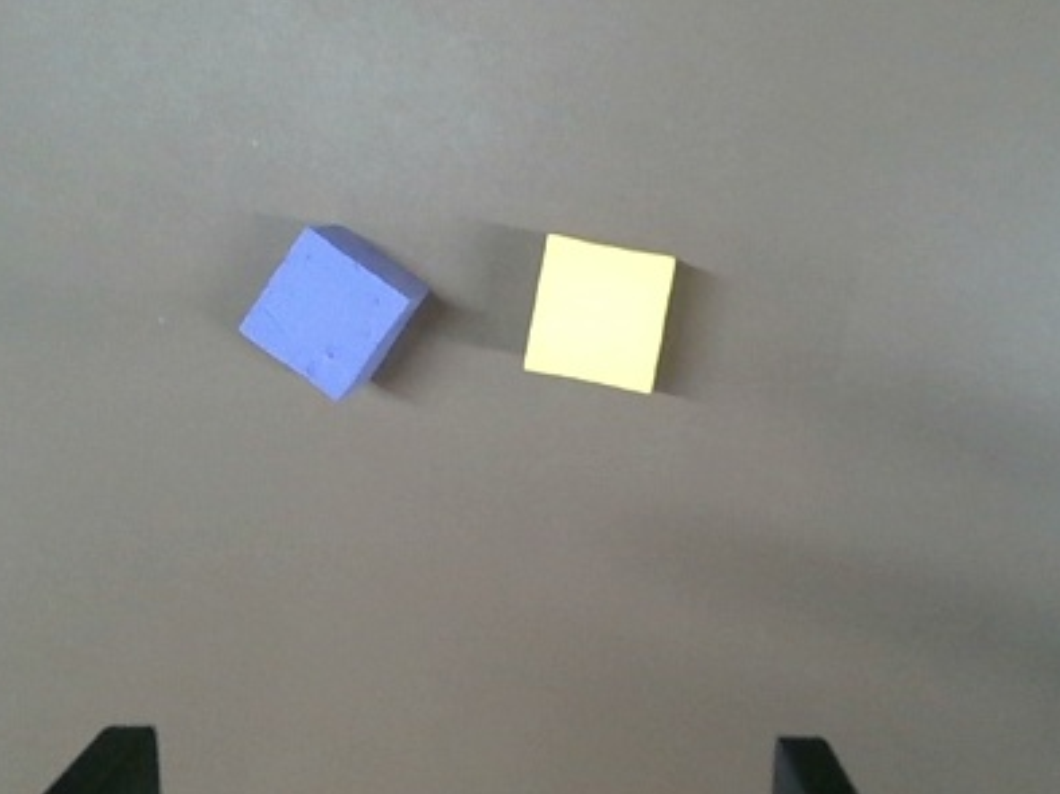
Q1. width of the yellow block at x=598, y=318? Measure in mm.
A1. 58mm

Q2. Estimate depth: the yellow block at x=598, y=318. Measure in mm.
A2. 480mm

